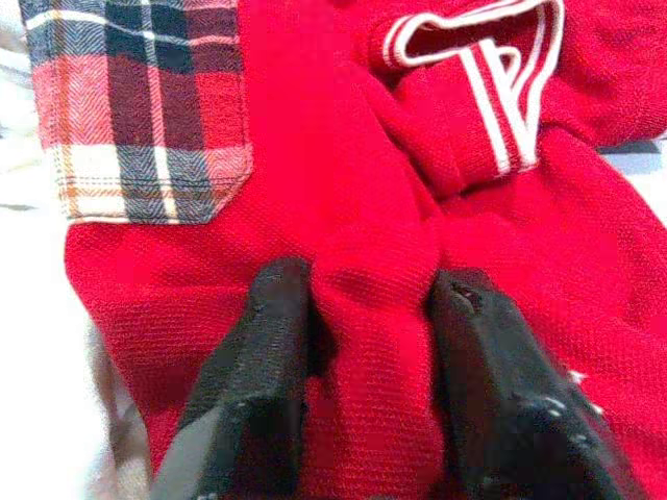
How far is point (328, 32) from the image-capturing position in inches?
4.75

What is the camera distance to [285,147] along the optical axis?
0.109 meters

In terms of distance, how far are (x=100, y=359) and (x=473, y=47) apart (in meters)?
0.124

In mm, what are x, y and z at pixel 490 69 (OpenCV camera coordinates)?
(39, -47, 108)

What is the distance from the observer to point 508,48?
0.119m

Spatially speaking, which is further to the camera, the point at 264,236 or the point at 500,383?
the point at 264,236

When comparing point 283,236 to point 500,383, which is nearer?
point 500,383

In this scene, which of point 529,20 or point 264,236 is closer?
point 264,236

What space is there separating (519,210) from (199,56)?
94mm

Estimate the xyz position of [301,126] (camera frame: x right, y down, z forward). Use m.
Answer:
(-0.009, -0.032, 0.110)

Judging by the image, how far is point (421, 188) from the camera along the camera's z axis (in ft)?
0.368

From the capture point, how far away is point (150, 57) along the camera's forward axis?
0.105 metres

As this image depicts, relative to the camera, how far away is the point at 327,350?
3.30 inches

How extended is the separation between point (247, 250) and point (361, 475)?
0.054 metres

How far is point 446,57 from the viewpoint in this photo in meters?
0.113

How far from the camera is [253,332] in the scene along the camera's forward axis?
0.224 feet

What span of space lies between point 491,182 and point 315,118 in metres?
0.052
